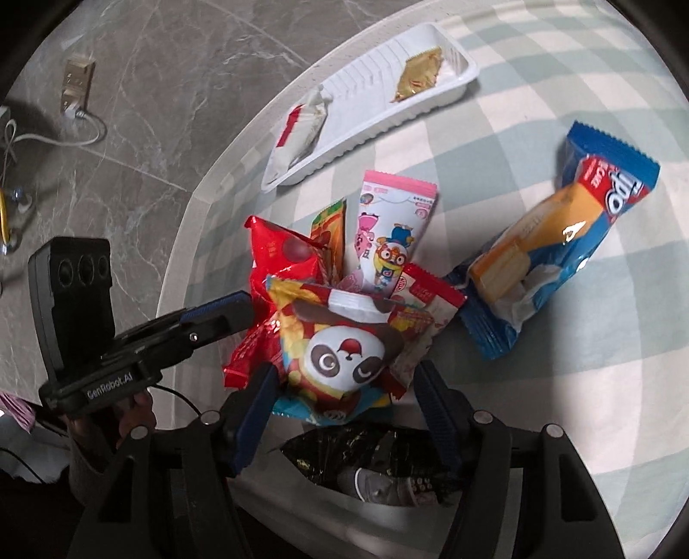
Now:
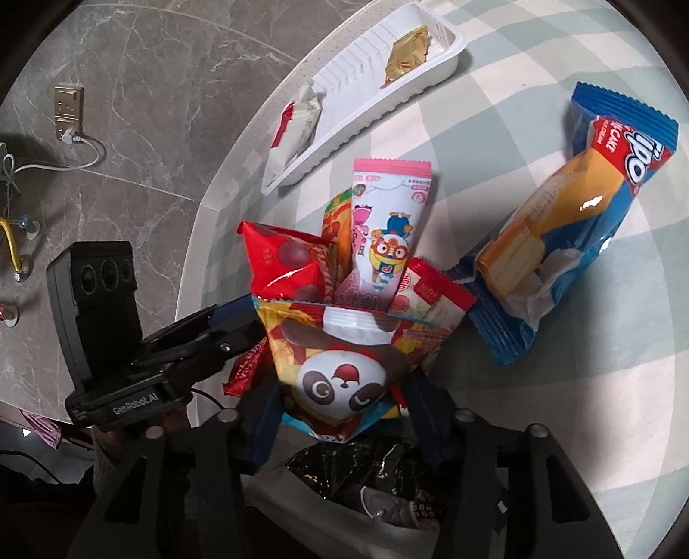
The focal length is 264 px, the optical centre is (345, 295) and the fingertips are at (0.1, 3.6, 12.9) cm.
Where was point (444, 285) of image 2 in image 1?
[438, 287]
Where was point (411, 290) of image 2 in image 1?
[407, 291]
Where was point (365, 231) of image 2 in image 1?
[371, 237]
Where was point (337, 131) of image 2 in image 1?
[344, 140]
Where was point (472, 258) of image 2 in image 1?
[465, 267]
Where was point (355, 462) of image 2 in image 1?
[349, 447]
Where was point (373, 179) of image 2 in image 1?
[381, 191]
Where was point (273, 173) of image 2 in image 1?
[275, 172]
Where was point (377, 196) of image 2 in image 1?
[383, 207]
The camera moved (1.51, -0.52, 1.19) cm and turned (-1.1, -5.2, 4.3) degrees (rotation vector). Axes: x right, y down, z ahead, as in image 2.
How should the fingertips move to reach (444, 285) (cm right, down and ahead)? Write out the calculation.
Match in image 1: (438, 287)
Lens distortion: small
Without the rotation = (438, 287) rotated by (1.1, 5.2, -4.3) degrees = (465, 273)
Shift in x = 465 − 444 = 21 px
Pixels from centre = 465 − 345 = 120 px
Depth = (focal length × move right − pixels from centre × move ahead) / shift = (264 × 1.51 − 120 × 1.19) / 21 = (398.64 − 142.8) / 21 = 255.84 / 21 = 12.2 cm
Right of the camera ≈ 4.8 cm
Down from the camera ≈ -0.5 cm
From the fingertips = (right, down, depth) − fingertips = (4.8, -0.5, 12.2) − (0.1, 3.6, 12.9) = (4.7, -4.1, -0.7) cm
Between the fingers? no
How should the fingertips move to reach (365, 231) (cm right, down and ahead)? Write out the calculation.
Match in image 1: (371, 237)
Lens distortion: small
Without the rotation = (371, 237) rotated by (1.1, 5.2, -4.3) degrees = (391, 228)
Shift in x = 391 − 365 = 26 px
Pixels from centre = 391 − 345 = 46 px
Depth = (focal length × move right − pixels from centre × move ahead) / shift = (264 × 1.51 − 46 × 1.19) / 26 = (398.64 − 54.74) / 26 = 343.9 / 26 = 13.2 cm
Right of the camera = (x − centre x) × depth / focal length = (365 − 345) × 13.2 / 264 = 1.0 cm
Down from the camera = (y − centre y) × depth / focal length = (231 − 295) × 13.2 / 264 = -3.2 cm
From the fingertips = (right, down, depth) − fingertips = (1.0, -3.2, 13.2) − (0.1, 3.6, 12.9) = (0.9, -6.8, 0.3) cm
Between the fingers? no
